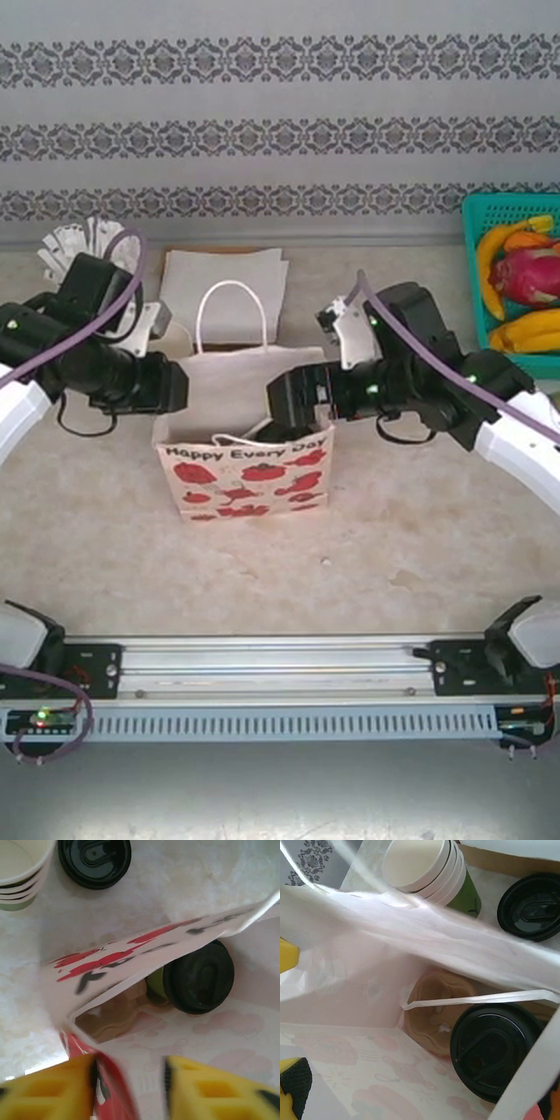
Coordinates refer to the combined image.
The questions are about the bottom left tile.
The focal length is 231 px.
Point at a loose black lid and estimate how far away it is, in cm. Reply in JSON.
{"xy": [94, 860], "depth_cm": 29.5}
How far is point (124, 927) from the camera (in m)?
0.34
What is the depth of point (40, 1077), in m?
0.07
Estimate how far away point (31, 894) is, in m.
0.19
